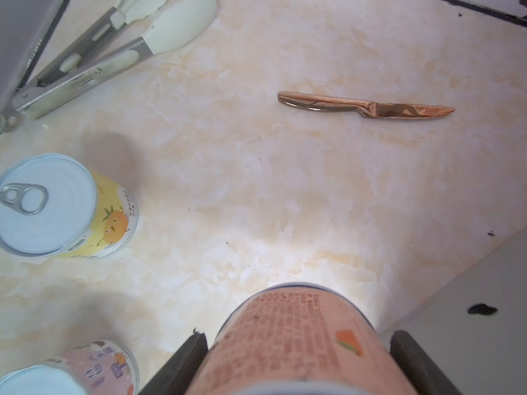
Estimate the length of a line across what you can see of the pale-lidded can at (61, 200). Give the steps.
True size ≈ 7.4 cm
Edge pixels: (60, 257), (63, 155)
Apparent size = √((63 − 60)² + (257 − 155)²) = 102 px
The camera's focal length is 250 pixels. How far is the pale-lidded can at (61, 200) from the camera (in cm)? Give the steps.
Depth = focal length × true size / apparent size = 250 × 7.4 / 102 = 18.1 cm
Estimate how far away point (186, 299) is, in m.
0.23
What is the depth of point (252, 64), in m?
0.29
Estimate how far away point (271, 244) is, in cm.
25.3
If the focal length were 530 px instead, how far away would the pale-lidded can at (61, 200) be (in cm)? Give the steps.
Depth = focal length × true size / apparent size = 530 × 7.4 / 102 = 38.5 cm
